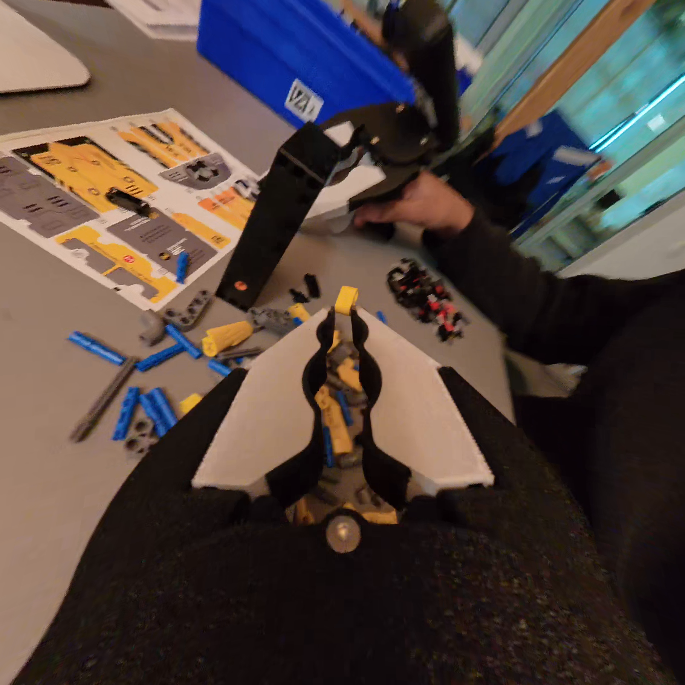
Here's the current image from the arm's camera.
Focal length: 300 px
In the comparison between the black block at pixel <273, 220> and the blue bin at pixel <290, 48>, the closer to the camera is the black block.
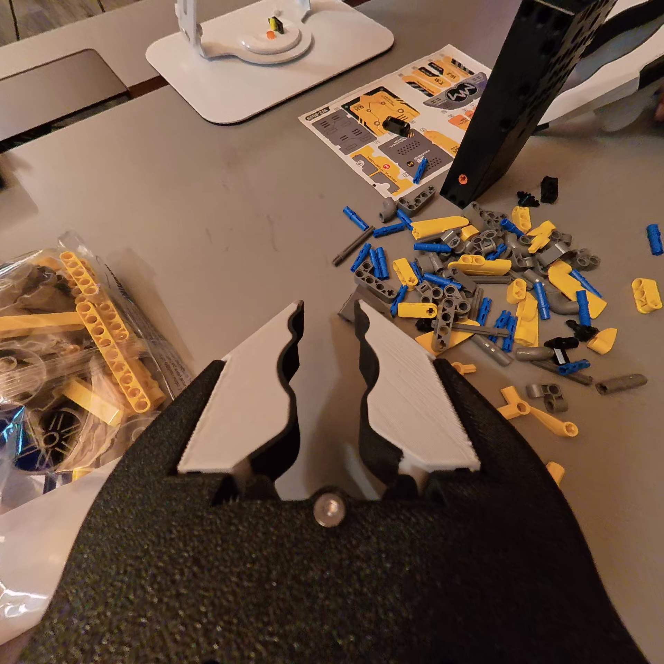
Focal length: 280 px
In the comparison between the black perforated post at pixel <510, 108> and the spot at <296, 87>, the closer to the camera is the black perforated post at pixel <510, 108>.
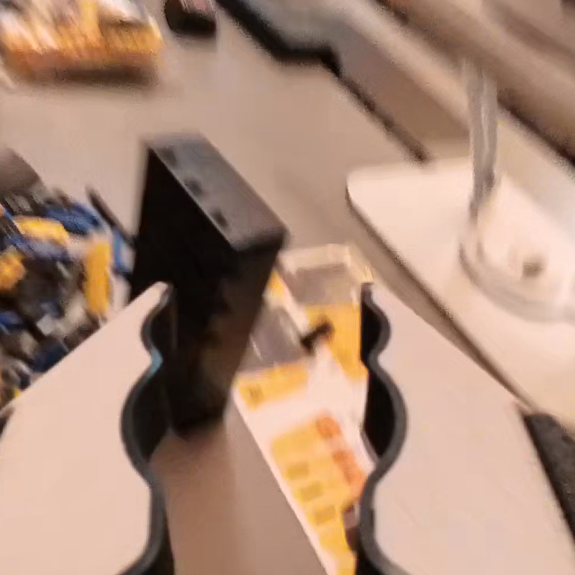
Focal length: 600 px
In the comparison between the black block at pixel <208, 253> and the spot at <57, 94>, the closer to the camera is the black block at pixel <208, 253>.
